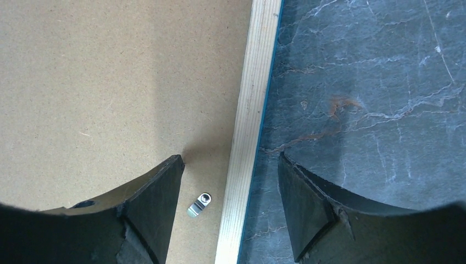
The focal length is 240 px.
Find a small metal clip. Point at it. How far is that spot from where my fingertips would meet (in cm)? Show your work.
Where the fingertips would meet: pixel (229, 159), depth ≈ 15.0 cm
Small metal clip: pixel (204, 198), depth ≈ 16.4 cm
Forward = object depth − fingertip depth = 16.4 − 15.0 = 1.4 cm
Right of the fingertips ≈ -1.7 cm
Down from the fingertips ≈ 2.8 cm
Distance = √(forward² + right² + down²) = √(1.4² + (-1.7)² + 2.8²) = 3.6 cm
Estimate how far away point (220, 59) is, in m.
0.144
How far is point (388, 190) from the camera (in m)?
0.143
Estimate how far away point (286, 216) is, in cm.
12.4
